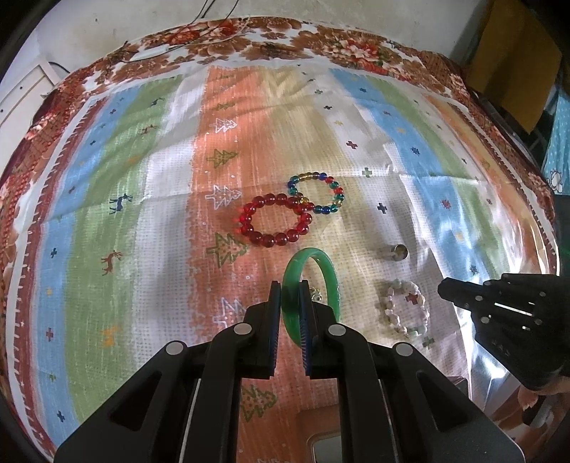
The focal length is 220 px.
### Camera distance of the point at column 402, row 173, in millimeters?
298 millimeters

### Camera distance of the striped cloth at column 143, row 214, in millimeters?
220 millimeters

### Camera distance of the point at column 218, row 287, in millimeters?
197 millimeters

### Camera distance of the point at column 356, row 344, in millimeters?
69 millimeters

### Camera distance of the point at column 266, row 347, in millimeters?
72 millimeters

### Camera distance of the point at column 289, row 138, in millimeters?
303 millimeters

